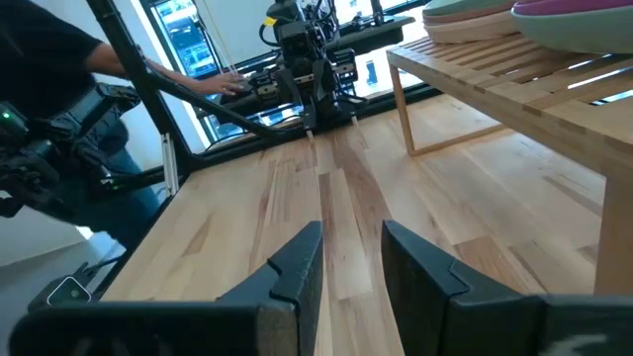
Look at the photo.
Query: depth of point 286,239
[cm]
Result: 42.3 centimeters.
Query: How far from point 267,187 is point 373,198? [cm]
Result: 21.5 centimeters.
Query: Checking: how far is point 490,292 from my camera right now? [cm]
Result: 6.1 centimeters.
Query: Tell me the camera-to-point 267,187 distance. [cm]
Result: 58.0 centimeters.
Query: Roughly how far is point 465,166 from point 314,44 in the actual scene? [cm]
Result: 31.8 centimeters.
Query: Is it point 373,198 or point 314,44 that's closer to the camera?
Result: Point 373,198.
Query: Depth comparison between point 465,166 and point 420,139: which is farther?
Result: Point 420,139.
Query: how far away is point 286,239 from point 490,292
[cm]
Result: 37.4 centimeters.
